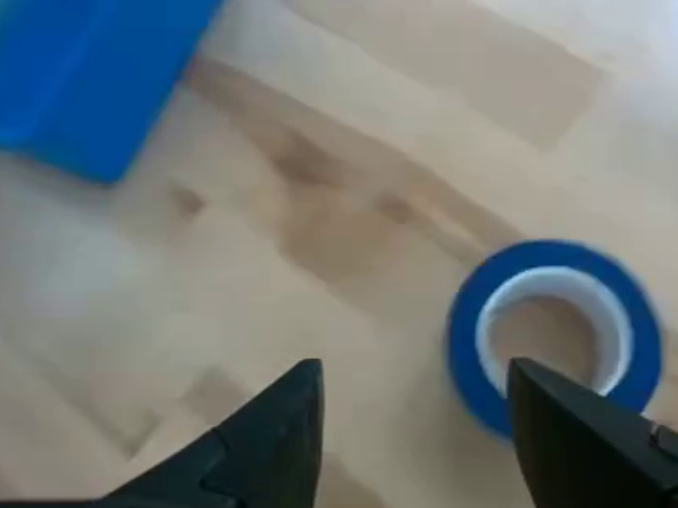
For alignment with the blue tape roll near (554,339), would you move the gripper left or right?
Right.
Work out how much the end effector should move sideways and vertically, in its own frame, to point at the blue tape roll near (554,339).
Right: 2.0 in and down: 0.9 in.
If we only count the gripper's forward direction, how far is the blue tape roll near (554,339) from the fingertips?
Approx. 2.9 in.
